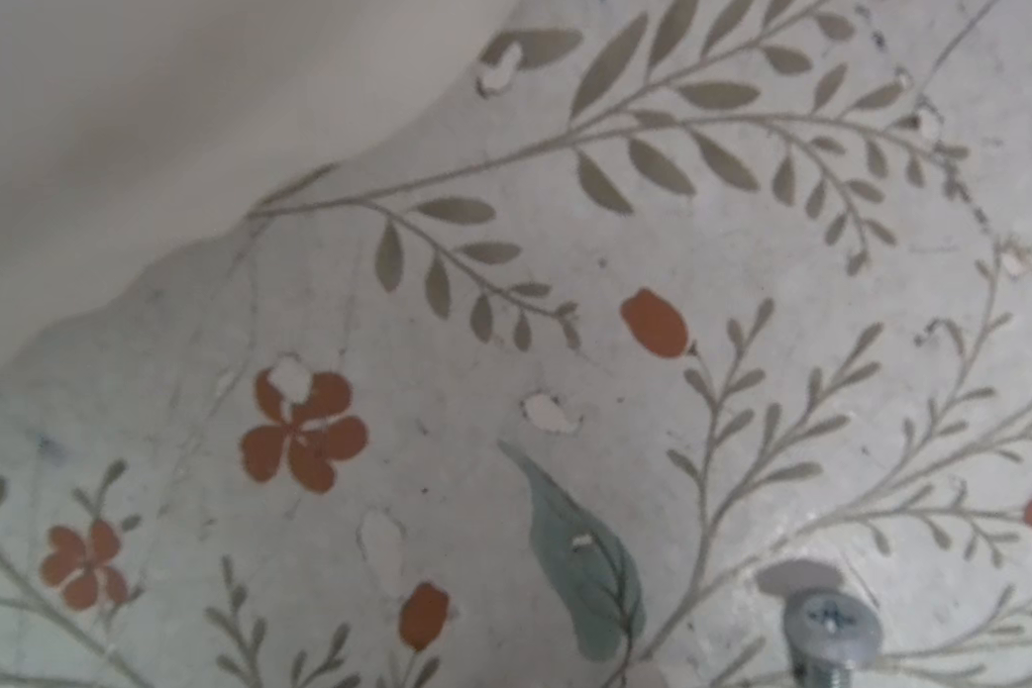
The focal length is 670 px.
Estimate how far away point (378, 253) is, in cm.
8.2
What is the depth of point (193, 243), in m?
0.082
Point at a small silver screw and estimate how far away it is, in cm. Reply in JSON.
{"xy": [835, 635], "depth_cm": 9.1}
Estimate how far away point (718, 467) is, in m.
0.087
